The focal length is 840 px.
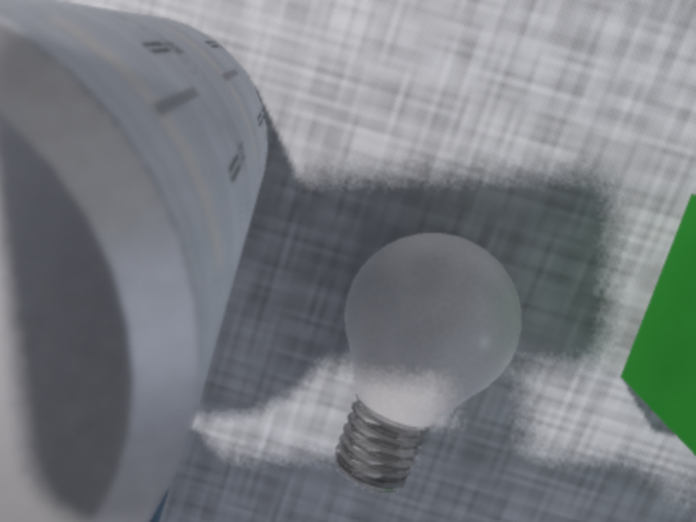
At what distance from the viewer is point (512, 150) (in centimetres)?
18.9

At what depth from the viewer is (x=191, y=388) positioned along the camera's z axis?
0.197ft

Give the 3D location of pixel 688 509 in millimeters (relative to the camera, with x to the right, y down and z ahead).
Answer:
(79, 59, 213)

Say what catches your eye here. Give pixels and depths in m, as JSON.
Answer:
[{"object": "bulb", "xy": [421, 348], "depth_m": 0.162}]

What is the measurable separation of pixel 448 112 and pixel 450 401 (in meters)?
0.06

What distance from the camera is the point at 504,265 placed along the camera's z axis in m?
0.20

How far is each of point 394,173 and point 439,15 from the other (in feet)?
0.11

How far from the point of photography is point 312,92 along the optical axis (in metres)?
0.18

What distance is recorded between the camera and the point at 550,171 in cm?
19.0

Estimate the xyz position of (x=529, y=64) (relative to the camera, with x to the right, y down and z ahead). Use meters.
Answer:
(0.037, -0.041, 0.185)

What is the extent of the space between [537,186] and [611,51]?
0.03 m

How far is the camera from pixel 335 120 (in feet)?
0.61

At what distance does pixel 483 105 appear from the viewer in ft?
0.61

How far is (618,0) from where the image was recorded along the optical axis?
7.18 inches
